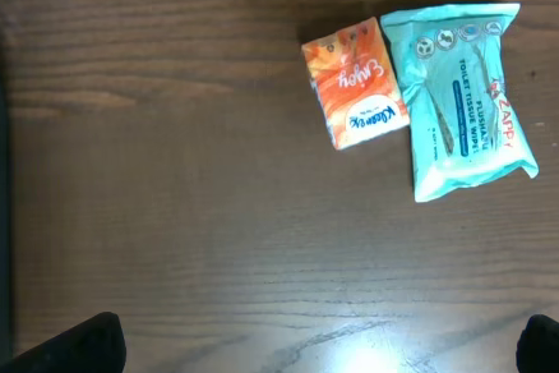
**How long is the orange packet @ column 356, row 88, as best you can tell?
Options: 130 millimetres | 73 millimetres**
73 millimetres

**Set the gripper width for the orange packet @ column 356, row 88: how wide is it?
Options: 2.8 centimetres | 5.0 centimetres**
5.0 centimetres

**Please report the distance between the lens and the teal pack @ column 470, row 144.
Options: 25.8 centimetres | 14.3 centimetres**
25.8 centimetres

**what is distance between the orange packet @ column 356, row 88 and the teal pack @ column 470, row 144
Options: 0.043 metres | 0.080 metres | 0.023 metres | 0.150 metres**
0.080 metres

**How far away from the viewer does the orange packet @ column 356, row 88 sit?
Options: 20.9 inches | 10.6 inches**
10.6 inches

